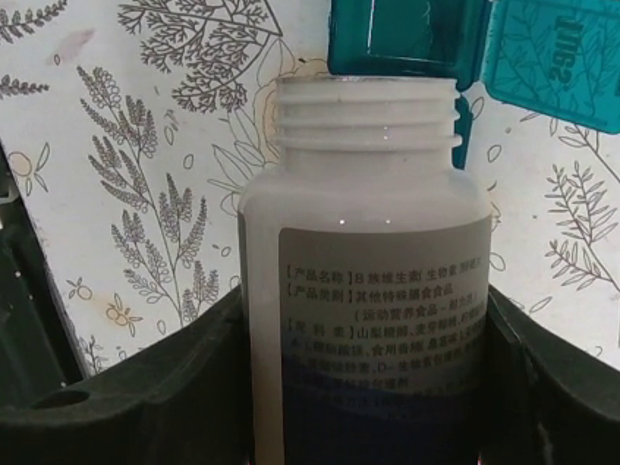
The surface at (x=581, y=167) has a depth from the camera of 17.2 cm.
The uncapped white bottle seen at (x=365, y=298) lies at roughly 9.5 cm from the camera.
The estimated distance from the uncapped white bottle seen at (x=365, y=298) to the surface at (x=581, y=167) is 11.2 cm.
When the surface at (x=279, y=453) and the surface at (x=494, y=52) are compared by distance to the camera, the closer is the surface at (x=279, y=453).
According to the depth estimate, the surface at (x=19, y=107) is 19.2 cm from the camera.
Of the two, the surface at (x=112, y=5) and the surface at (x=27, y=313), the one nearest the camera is the surface at (x=112, y=5).
